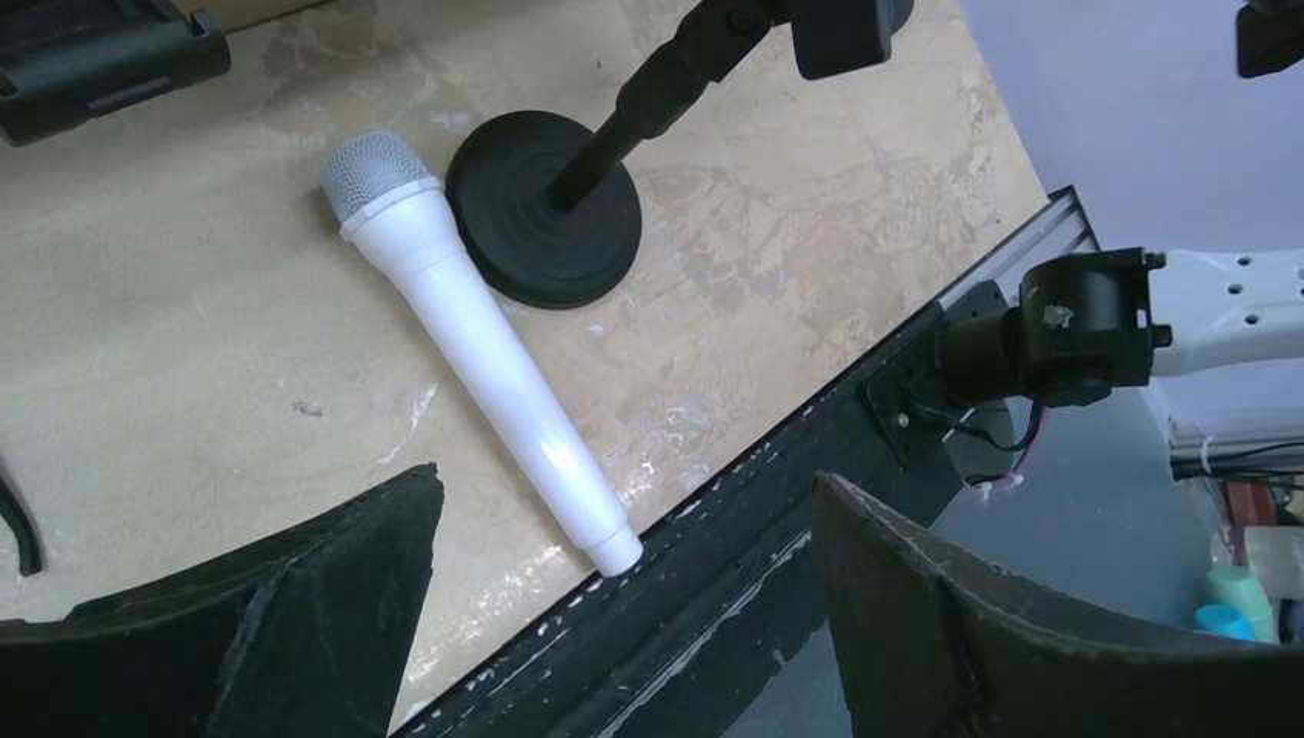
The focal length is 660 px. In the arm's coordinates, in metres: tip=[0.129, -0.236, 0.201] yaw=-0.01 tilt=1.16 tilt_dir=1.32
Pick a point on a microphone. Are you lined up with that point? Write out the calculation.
Microphone: at (382, 188)
Going straight down, the gripper lands at: (443, 516)
Error right in the picture ~ -0.046 m
Error up in the picture ~ 0.133 m
Picture right, in the arm's axes = (cos(yaw), sin(yaw)) = (cos(-0.01), sin(-0.01)) = (1.000, -0.010)
Picture up, in the arm's axes = (-sin(yaw), cos(yaw)) = (0.010, 1.000)
Move = error right * picture right + error up * picture up = -0.046 * (1.000, -0.010) + 0.133 * (0.010, 1.000) = (-0.045, 0.133) m
Target = tip + move = (0.129, -0.236) + (-0.045, 0.133) = (0.084, -0.103) m
Length of the move = sqrt((-0.045)**2 + 0.133**2) = 0.140 m
Lined up (within 0.02 m)? 0.140 >= 0.02, so no
